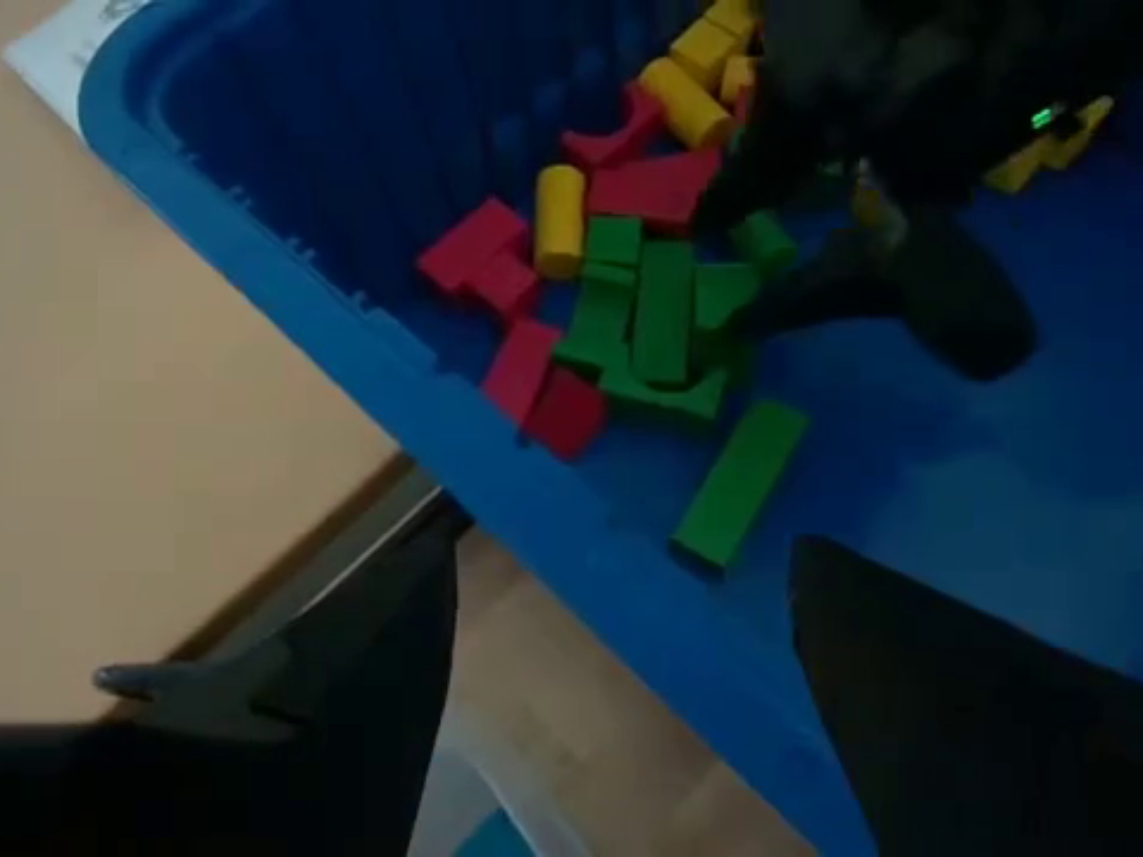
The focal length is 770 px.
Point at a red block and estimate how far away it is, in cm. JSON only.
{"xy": [567, 417], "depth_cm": 40.6}
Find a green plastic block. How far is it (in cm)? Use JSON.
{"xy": [758, 448], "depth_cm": 38.0}
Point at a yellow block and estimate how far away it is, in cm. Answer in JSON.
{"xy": [563, 182], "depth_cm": 44.6}
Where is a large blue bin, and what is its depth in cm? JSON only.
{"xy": [1082, 491], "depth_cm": 36.8}
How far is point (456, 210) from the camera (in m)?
0.436
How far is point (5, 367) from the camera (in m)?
0.527
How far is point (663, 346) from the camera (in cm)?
40.5
